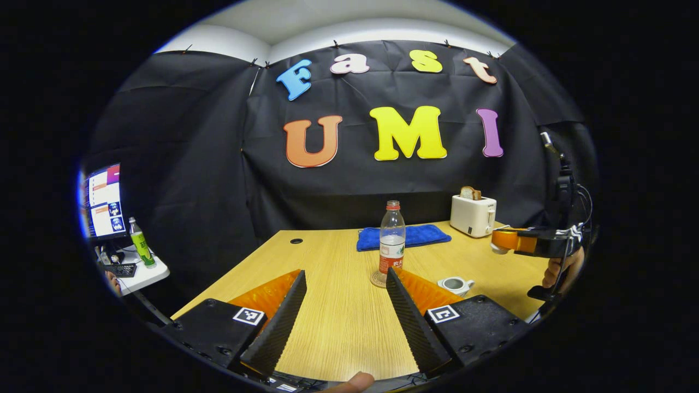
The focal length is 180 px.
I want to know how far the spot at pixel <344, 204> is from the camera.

Roughly 0.787 m from the viewpoint.

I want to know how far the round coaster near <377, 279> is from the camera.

Roughly 0.371 m from the viewpoint.

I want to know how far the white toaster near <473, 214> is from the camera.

Roughly 0.518 m from the viewpoint.

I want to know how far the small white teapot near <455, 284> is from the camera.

Roughly 0.234 m from the viewpoint.

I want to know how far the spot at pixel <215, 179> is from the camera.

Roughly 0.640 m from the viewpoint.

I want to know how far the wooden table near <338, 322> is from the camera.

Roughly 0.235 m from the viewpoint.

